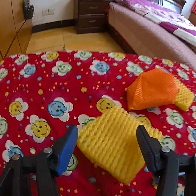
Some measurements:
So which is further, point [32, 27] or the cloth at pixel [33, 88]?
point [32, 27]
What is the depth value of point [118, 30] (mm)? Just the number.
1162
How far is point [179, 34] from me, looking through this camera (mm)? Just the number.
690
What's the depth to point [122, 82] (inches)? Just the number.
8.1
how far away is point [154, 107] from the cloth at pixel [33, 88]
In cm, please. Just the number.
20.7
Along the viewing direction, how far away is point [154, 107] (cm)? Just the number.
18.0
